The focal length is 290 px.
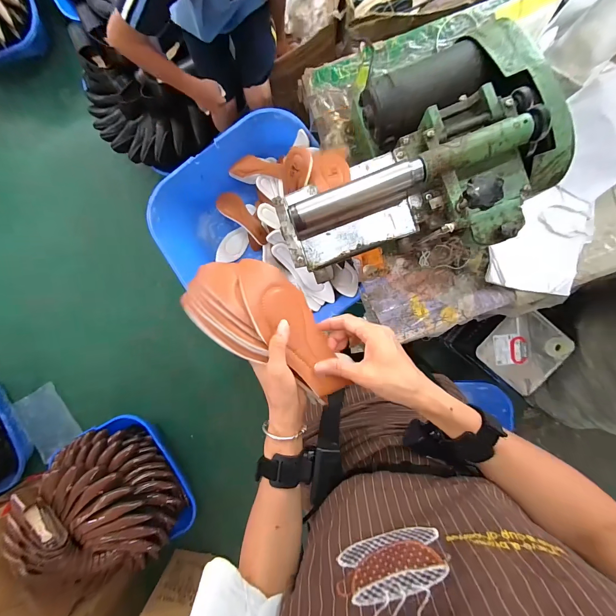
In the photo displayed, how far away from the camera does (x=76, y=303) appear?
1589mm

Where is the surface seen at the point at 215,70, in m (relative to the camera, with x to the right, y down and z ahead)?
(-0.279, -0.705, 0.890)

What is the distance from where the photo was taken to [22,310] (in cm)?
147.4

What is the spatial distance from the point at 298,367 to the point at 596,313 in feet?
3.304

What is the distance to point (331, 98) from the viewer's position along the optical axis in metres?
0.640

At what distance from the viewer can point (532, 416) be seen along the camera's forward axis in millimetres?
1303

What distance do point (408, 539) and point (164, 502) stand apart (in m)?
1.287

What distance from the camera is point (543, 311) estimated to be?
1.043 metres

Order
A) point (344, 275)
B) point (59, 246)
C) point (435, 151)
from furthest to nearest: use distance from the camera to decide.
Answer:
1. point (59, 246)
2. point (344, 275)
3. point (435, 151)

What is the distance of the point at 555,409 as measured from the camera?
3.844 ft

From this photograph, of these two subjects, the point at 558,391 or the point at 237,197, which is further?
the point at 558,391

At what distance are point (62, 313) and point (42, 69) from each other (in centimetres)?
111.5

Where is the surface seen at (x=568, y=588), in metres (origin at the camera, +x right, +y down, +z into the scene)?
(0.159, 0.171, 0.180)

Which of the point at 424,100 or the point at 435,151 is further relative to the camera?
the point at 424,100

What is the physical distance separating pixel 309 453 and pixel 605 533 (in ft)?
0.932

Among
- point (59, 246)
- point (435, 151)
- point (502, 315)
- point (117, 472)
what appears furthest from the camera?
point (59, 246)

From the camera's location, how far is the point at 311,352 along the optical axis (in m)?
0.351

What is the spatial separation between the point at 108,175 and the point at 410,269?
1703 millimetres

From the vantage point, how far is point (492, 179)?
324 millimetres

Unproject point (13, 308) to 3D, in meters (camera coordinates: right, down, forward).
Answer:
(-1.517, 0.003, 1.463)

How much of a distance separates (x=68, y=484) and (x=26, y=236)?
4.148 feet

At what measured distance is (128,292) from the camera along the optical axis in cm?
169.5

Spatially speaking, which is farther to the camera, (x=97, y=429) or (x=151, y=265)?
(x=151, y=265)
